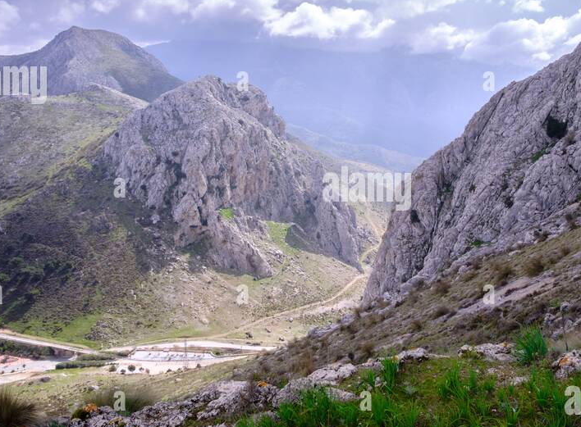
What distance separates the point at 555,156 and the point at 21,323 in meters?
89.4

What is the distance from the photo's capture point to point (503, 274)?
748 inches

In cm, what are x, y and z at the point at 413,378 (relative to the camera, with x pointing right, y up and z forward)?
(206, -273, 643)

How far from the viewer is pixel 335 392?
627 centimetres

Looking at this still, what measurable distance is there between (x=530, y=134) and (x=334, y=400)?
41.8 metres

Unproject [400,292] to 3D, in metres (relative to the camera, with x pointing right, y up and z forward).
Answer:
(8.47, -6.03, 29.74)

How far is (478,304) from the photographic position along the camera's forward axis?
16360 millimetres

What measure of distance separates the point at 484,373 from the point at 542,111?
4222cm

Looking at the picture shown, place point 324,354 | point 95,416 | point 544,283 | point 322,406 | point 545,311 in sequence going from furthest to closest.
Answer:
point 324,354 > point 544,283 > point 545,311 > point 95,416 > point 322,406

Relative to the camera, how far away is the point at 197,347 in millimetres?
76517

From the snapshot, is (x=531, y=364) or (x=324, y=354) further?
(x=324, y=354)

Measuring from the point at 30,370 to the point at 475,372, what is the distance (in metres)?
74.3

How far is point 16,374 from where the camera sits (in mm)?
62909

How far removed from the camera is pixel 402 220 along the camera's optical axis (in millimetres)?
47899

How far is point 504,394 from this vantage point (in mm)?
4869

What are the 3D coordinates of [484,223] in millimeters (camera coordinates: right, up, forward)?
(17871, -937, 34833)

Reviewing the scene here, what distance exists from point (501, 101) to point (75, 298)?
268 ft

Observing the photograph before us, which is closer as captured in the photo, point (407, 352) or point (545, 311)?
point (407, 352)

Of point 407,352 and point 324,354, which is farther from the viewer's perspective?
point 324,354

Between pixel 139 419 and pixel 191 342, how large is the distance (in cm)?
7641

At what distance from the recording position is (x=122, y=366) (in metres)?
63.9

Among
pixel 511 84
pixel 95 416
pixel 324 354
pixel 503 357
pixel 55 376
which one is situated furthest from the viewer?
pixel 55 376

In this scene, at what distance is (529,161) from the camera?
36.1 meters
